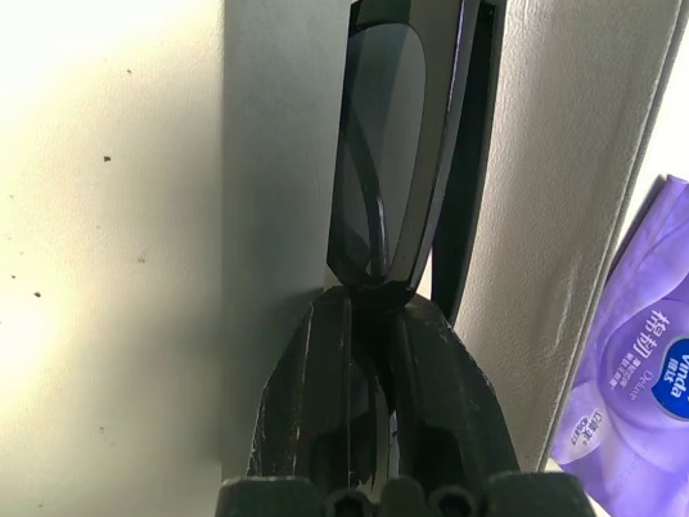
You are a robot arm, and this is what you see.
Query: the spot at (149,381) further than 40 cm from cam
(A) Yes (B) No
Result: B
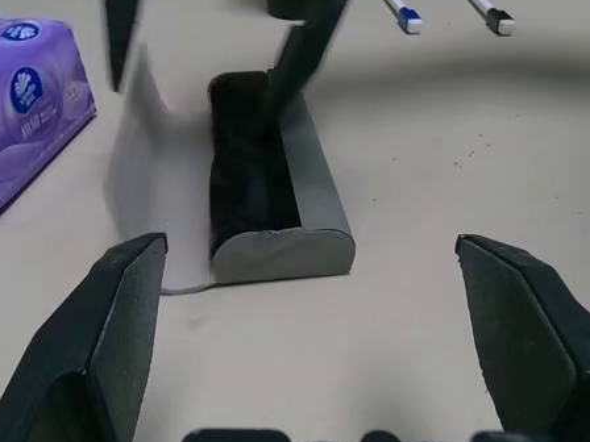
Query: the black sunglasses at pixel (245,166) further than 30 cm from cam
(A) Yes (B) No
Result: B
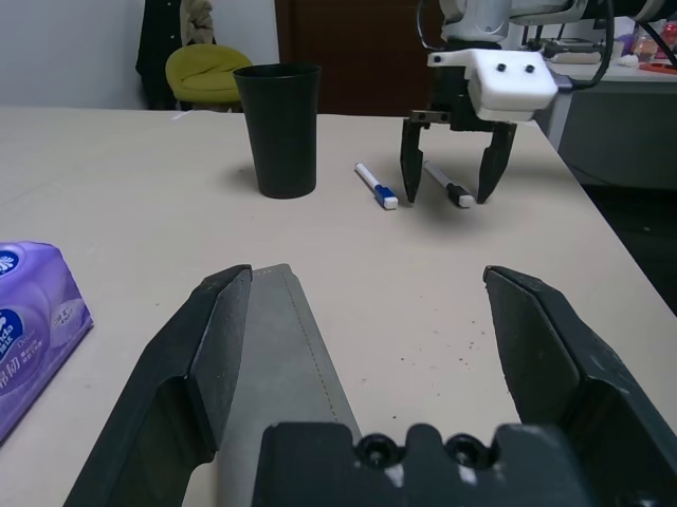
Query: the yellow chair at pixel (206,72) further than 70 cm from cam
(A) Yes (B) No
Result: A
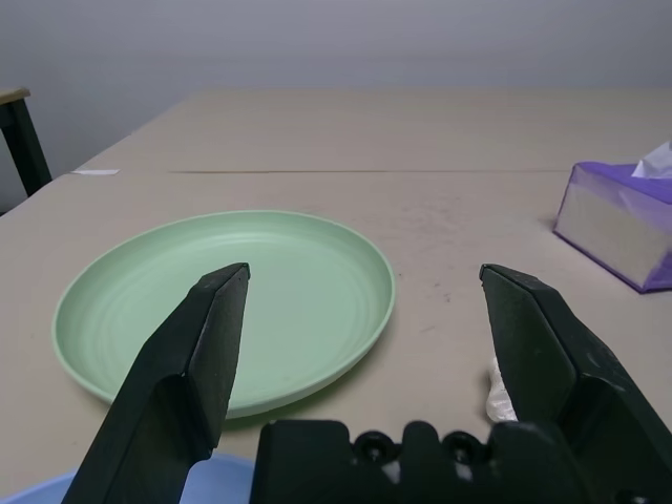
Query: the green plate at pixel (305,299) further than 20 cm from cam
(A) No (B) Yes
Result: B
